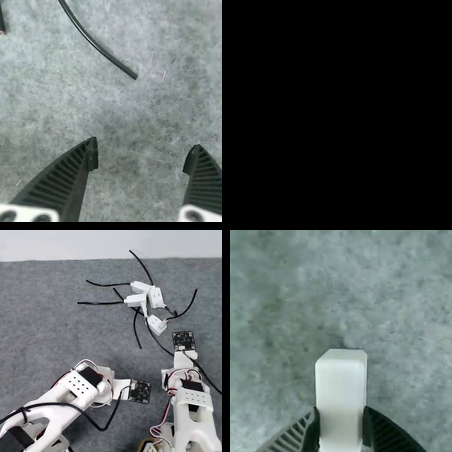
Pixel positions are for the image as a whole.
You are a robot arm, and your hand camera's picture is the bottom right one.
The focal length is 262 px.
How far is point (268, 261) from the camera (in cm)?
12.9
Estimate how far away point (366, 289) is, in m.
0.126
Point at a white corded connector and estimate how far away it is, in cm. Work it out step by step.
Pixel: (340, 384)
Opposite edges: (316, 407), (363, 407)
Size in pixels = 363 − 316 = 47 px
Actual size ≈ 2.2 cm
Distance from the camera = focal length × actual size / size in pixels = 262 × 2.2 / 47 = 12.3 cm
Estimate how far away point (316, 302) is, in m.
0.131
